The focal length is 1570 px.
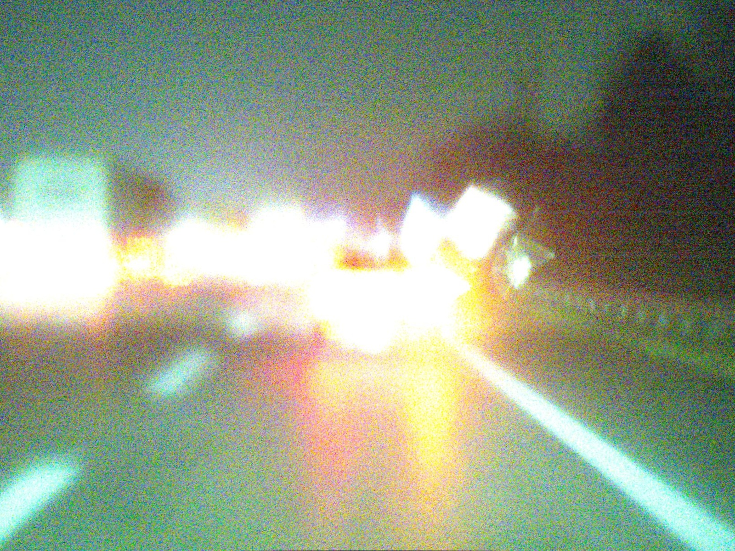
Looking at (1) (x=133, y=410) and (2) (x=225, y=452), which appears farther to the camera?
(1) (x=133, y=410)

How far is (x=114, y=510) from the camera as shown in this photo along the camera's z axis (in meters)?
9.23

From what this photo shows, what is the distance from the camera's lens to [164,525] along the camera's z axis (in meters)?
8.59

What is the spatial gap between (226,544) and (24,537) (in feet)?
3.65

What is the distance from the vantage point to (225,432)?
13.1m

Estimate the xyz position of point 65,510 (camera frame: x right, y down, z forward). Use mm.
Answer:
(-1776, 1375, 9267)

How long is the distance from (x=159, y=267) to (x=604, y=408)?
3790cm

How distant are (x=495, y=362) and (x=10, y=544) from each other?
42.6 ft

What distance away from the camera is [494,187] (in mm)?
66143

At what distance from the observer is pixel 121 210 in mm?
43948

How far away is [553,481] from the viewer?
10317mm

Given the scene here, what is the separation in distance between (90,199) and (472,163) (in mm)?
26491

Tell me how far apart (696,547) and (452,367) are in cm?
1176

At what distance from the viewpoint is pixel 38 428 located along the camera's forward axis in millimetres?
13539

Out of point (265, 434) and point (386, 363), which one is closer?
point (265, 434)

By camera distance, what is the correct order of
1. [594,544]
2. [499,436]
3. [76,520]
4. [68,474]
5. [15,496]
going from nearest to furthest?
[594,544]
[76,520]
[15,496]
[68,474]
[499,436]

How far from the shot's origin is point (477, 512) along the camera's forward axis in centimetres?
934

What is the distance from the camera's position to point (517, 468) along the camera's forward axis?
1099 centimetres

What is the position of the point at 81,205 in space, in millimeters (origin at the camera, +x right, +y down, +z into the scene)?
(-7768, -1898, 42628)

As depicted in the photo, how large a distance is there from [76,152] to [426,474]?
33374 millimetres

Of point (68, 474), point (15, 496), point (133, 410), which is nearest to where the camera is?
point (15, 496)

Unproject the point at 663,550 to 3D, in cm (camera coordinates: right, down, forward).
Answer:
(150, 139, 801)
